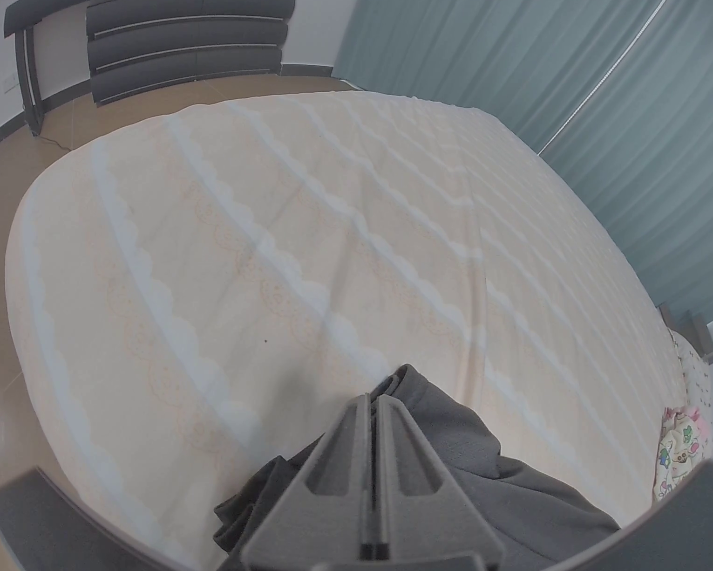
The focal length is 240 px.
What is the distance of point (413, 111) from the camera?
0.415 meters

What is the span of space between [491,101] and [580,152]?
0.586 m

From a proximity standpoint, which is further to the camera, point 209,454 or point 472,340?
point 472,340

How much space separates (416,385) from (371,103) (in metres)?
0.423

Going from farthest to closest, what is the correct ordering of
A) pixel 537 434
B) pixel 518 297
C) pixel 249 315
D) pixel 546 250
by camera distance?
1. pixel 546 250
2. pixel 518 297
3. pixel 537 434
4. pixel 249 315

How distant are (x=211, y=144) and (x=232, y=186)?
0.199ft

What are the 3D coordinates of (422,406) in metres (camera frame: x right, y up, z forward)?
(0.033, -0.062, 0.114)

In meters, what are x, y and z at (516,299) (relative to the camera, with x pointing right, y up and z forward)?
(0.169, -0.016, 0.225)

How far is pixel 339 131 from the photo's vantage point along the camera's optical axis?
0.265 m

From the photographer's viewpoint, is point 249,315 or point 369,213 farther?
point 369,213

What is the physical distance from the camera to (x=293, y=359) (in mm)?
130

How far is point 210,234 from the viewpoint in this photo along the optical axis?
14.8cm

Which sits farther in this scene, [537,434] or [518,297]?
[518,297]

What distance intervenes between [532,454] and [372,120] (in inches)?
17.24

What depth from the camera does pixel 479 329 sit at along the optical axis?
18.3 centimetres

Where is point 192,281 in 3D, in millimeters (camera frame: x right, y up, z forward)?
(-98, 2, 129)

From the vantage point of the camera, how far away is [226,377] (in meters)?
0.113

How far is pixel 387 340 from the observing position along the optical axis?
0.513 ft

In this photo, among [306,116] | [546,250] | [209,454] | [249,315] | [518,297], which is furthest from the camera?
[546,250]

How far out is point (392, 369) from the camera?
0.484ft

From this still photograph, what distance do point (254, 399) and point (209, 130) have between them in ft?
0.785

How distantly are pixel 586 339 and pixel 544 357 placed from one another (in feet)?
0.445

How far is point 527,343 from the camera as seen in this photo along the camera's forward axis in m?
0.200
